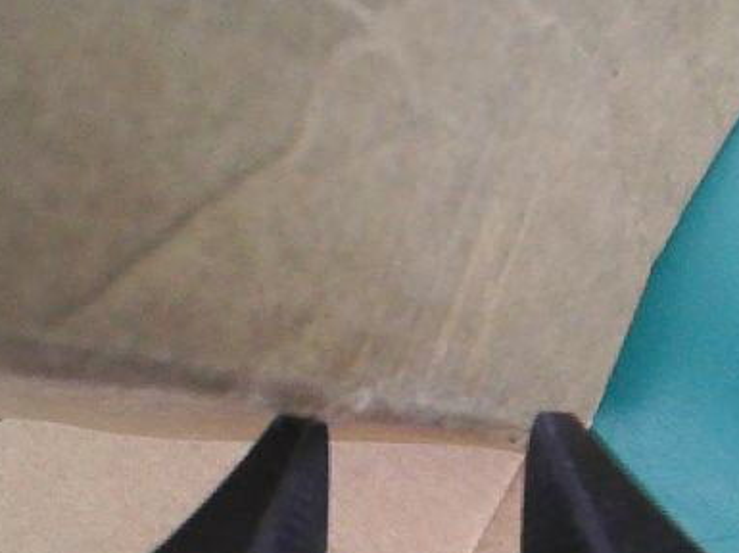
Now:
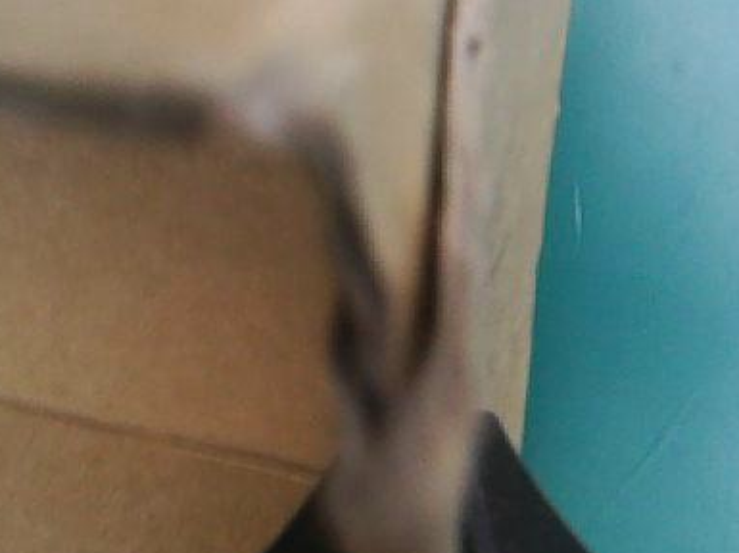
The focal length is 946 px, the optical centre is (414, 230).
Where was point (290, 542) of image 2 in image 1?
on the gripper
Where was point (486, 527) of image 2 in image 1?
on the gripper
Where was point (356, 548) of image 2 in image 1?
on the gripper
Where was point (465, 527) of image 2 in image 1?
on the gripper
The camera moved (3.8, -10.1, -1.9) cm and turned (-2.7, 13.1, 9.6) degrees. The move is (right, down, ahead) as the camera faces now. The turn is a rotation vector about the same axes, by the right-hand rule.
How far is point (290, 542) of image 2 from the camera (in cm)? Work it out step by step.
In image 1: it moves with the camera, so can't triangulate
Estimated depth ~ 8.6 cm
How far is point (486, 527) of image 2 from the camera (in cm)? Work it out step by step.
In image 1: it moves with the camera, so can't triangulate
Estimated depth ~ 8.9 cm
